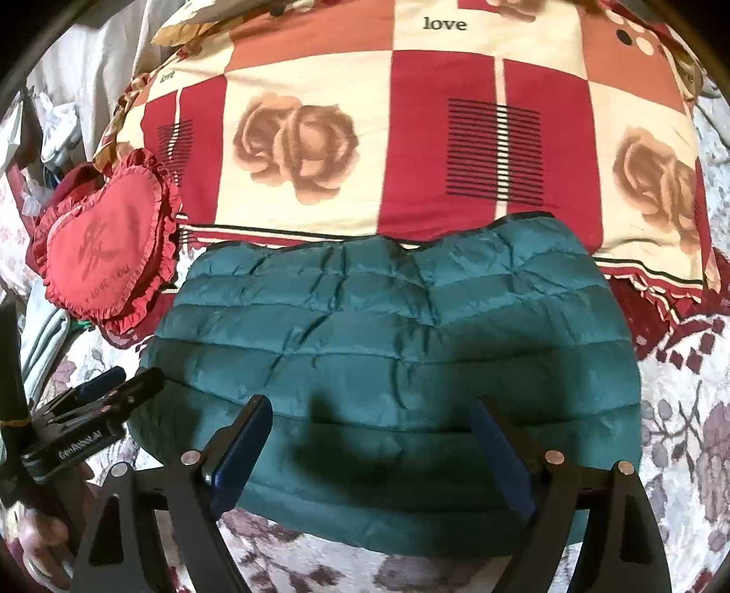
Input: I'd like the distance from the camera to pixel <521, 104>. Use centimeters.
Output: 22.4cm
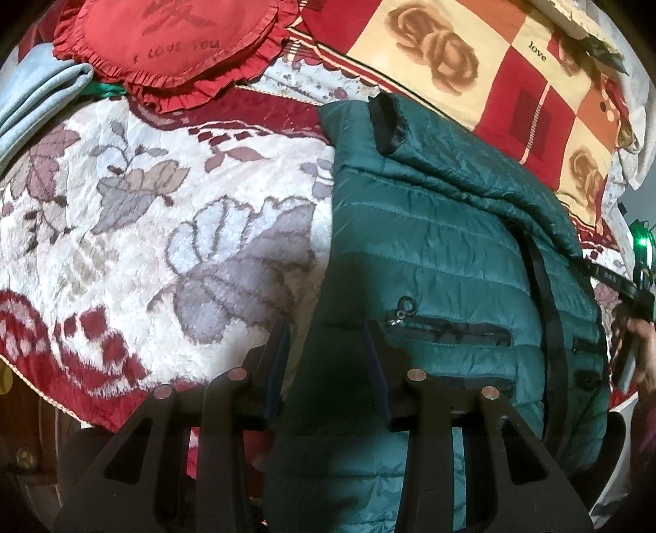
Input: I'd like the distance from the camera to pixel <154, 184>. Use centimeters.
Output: 22.0cm
